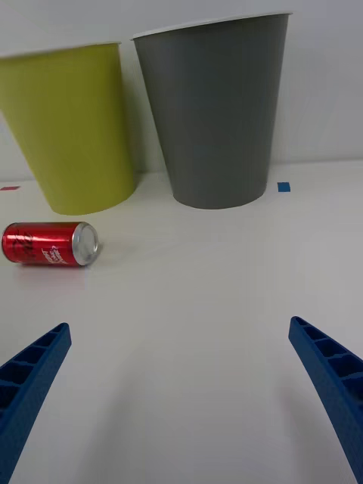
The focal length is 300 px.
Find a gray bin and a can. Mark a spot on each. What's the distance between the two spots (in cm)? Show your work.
Gray bin: at (213, 104), depth ≈ 35.5 cm
Can: at (34, 243), depth ≈ 34.1 cm
Offset in the image plane ≈ 26.7 cm
Depth offset = 35.5 - 34.1 = 1.4 cm
Straight-line distance = sqrt(offset in the image plane^2 + depth offset^2) = sqrt(26.7^2 + 1.4^2) = 26.7 cm
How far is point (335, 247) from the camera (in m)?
0.335
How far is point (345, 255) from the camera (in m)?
0.321
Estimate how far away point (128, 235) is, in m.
0.412
